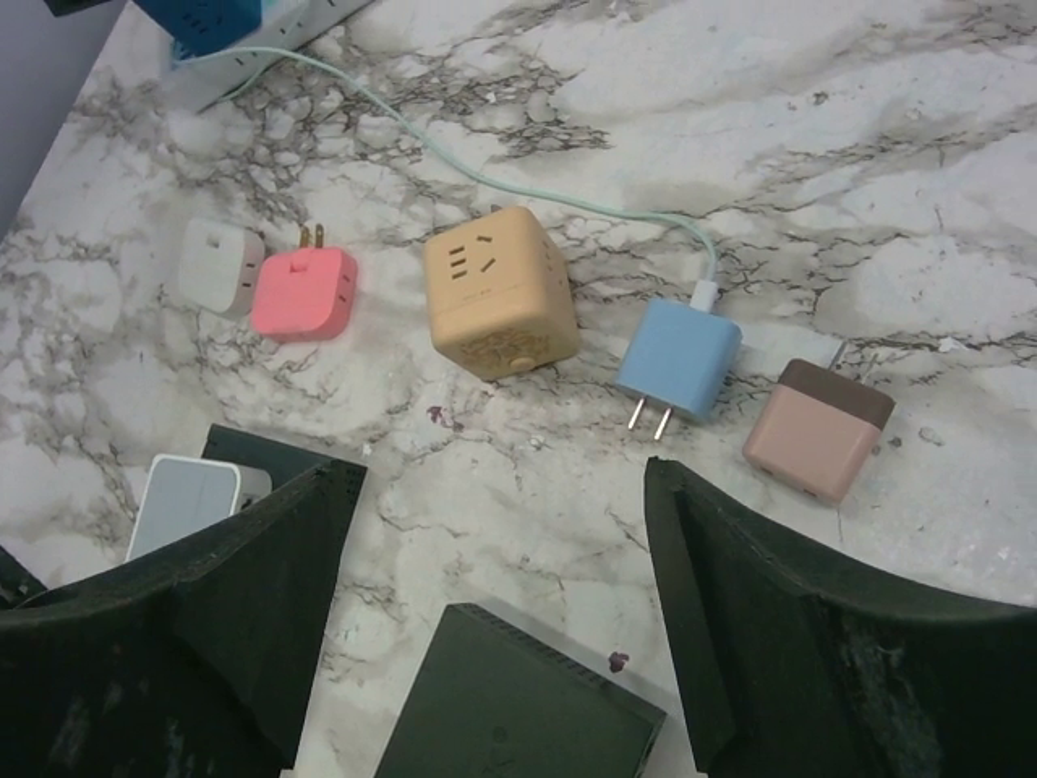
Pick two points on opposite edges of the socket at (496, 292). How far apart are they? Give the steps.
True span ≈ 7.3 cm
Edges: (477, 219), (517, 371)
Span in the image = sqrt((517 - 477)^2 + (371 - 219)^2) = 157 px
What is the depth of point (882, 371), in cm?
25.8
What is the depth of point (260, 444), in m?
0.350
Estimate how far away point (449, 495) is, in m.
0.323
